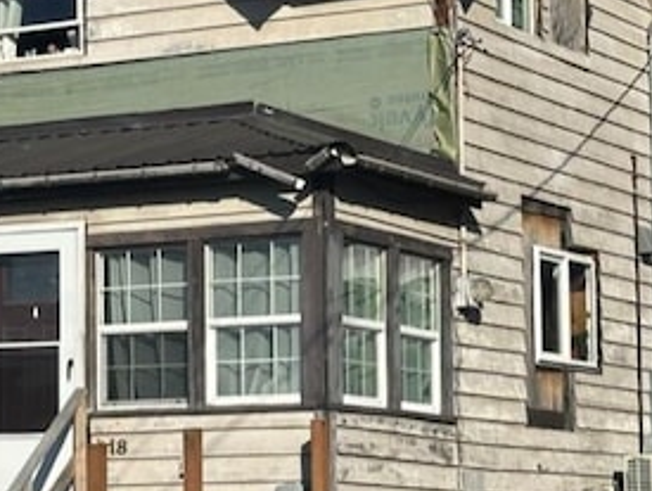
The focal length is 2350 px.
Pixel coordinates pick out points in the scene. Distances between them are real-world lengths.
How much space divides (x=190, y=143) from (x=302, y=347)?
6.51ft

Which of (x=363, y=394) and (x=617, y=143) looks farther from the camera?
(x=617, y=143)

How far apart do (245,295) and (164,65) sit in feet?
11.5

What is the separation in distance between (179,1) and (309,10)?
4.18ft

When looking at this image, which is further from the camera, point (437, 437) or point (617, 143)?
point (617, 143)

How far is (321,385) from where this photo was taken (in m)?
17.9

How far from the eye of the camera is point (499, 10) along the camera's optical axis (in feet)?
69.4

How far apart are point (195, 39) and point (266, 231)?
3.37m

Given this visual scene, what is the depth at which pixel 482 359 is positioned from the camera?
20164mm

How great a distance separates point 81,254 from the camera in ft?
61.5

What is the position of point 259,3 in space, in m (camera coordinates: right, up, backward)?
(-0.58, 2.12, -20.70)

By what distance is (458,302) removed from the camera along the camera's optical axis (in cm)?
1979

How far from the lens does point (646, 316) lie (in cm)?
2337

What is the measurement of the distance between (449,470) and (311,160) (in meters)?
3.41

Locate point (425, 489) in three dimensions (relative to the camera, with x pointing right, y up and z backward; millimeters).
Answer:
(809, -1985, -19141)

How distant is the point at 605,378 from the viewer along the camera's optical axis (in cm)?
2244

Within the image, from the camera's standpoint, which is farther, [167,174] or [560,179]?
[560,179]

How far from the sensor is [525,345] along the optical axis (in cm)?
2098

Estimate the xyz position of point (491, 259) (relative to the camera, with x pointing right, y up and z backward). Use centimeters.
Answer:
(144, -12, -2051)

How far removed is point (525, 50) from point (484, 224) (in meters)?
1.96

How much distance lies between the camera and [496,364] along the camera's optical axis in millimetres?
20418
